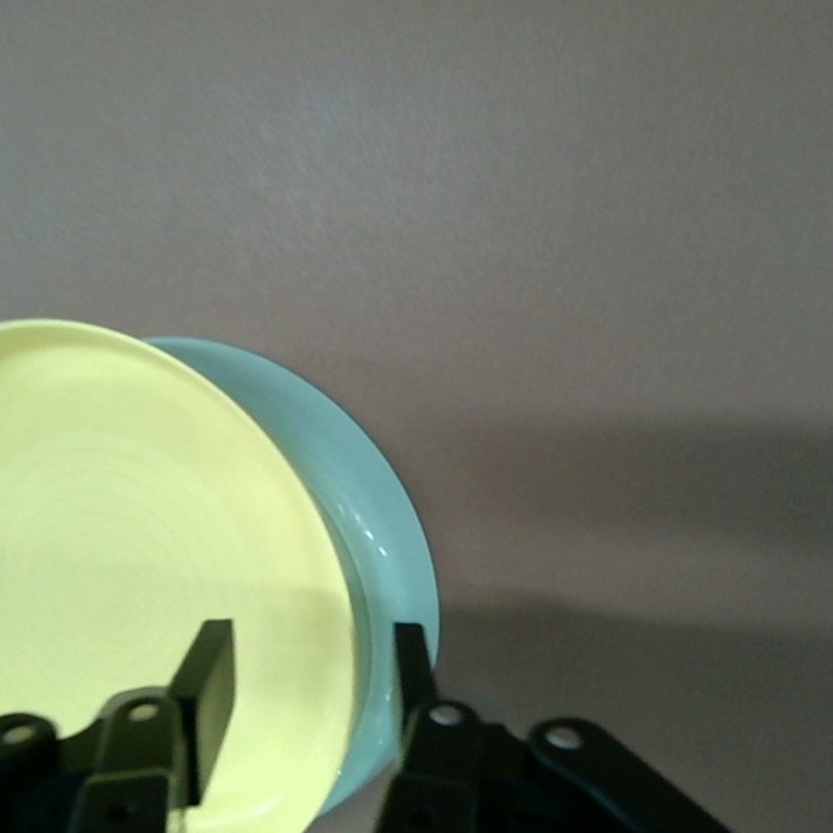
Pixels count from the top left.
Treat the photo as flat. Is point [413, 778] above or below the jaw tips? below
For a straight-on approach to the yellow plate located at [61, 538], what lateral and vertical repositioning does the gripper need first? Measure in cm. left: 7.5 centimetres; up: 2.2 centimetres
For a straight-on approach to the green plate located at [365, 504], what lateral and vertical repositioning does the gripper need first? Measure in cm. right: 1.2 centimetres; up: 3.3 centimetres
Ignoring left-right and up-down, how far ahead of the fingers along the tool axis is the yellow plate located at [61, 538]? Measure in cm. 3.3 centimetres
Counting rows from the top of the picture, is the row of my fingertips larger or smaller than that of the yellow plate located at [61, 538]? larger
